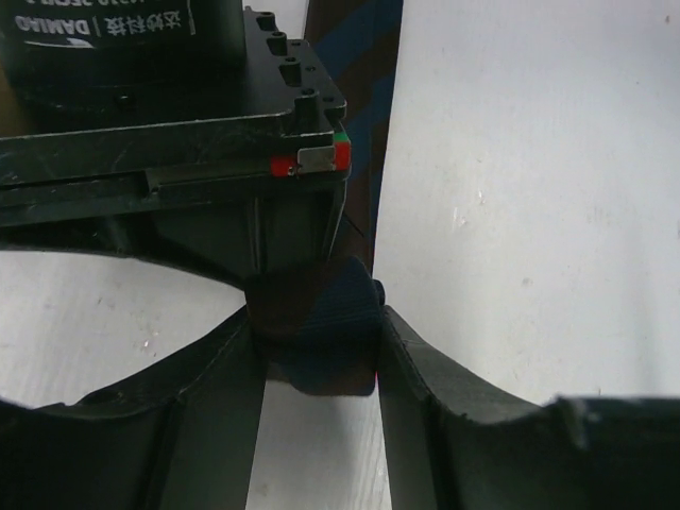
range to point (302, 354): 13.5 cm.
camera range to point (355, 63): 23.3 cm.
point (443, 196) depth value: 22.2 cm.
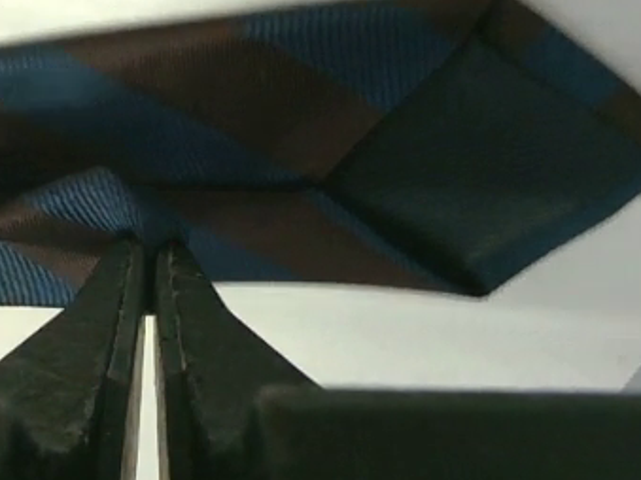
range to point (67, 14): 13.6 cm.
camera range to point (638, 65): 14.7 cm.
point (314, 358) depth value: 21.1 cm.
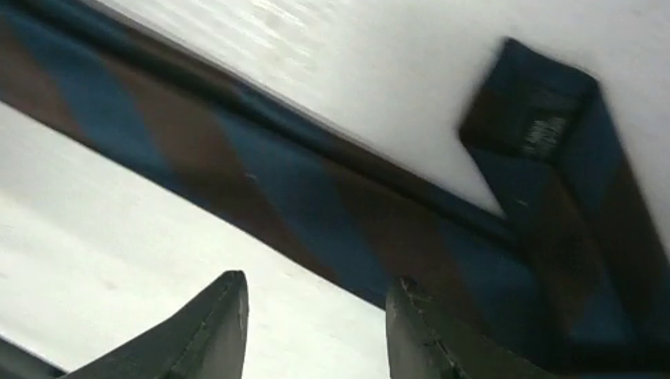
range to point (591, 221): 14.9 cm.
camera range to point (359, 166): 16.3 cm.
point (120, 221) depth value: 20.8 cm.
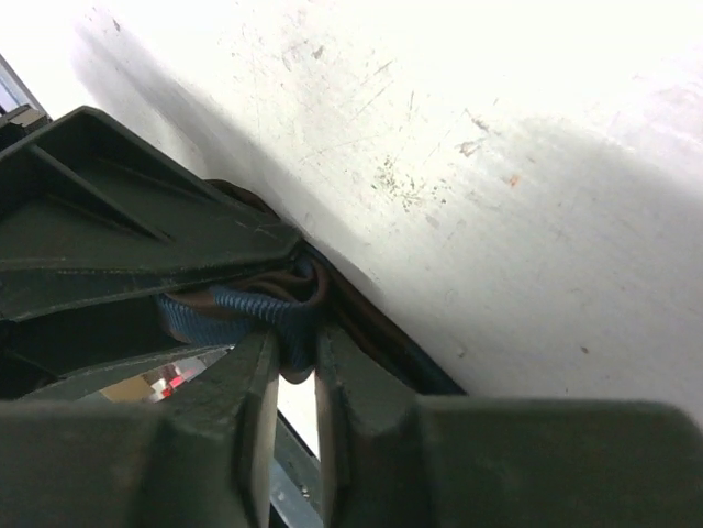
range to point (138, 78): 18.2 cm.
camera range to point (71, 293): 11.4 cm.
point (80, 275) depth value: 11.2 cm.
